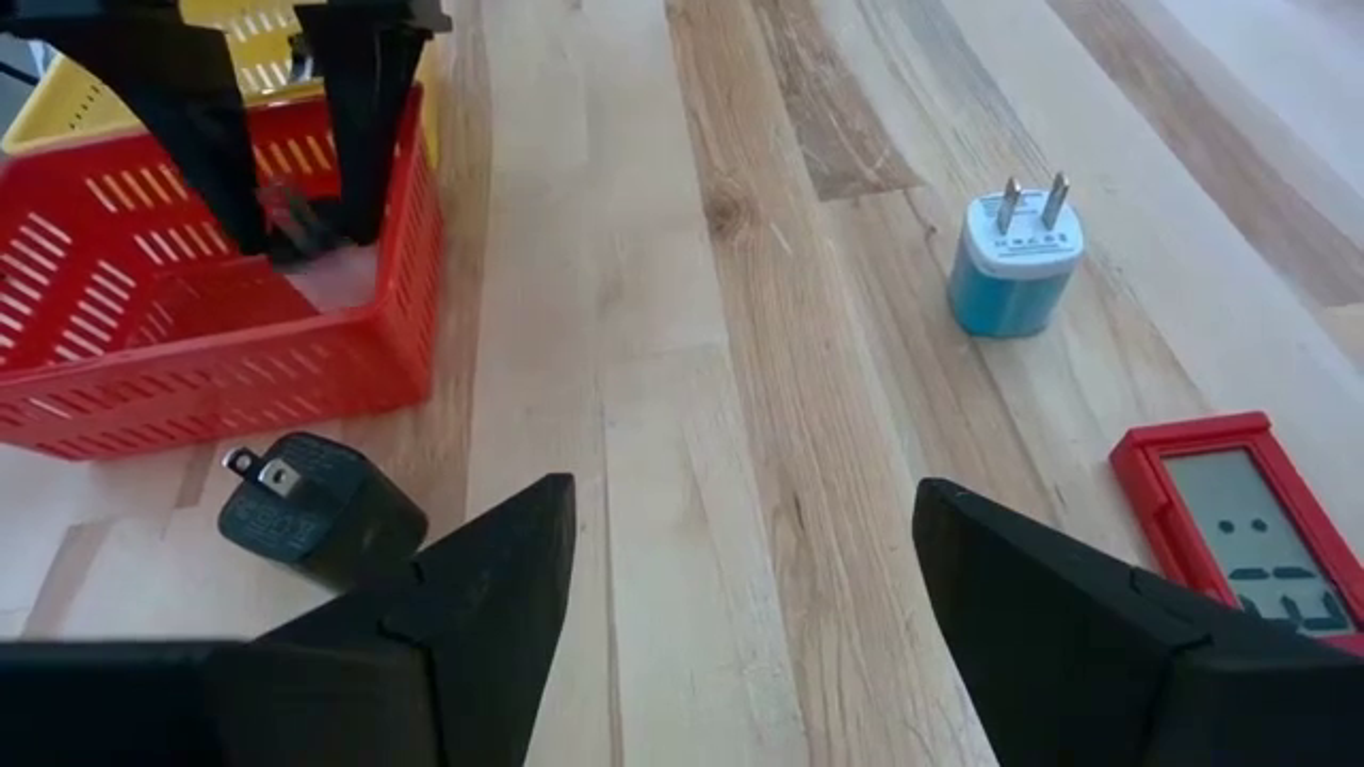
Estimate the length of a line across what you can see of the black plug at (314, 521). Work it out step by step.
True size ~ 3.1 cm
Edges: (293, 567), (348, 449)
Size in the image = sqrt((348 - 293)**2 + (567 - 449)**2) = 130 px
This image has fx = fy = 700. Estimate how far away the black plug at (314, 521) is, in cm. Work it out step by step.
Distance = focal length * true size / size in the image = 700 * 3.1 / 130 = 16.7 cm
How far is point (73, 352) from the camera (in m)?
0.242
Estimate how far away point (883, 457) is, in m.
0.201
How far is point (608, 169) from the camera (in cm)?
29.2
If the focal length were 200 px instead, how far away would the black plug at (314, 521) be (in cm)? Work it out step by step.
Distance = focal length * true size / size in the image = 200 * 3.1 / 130 = 4.8 cm
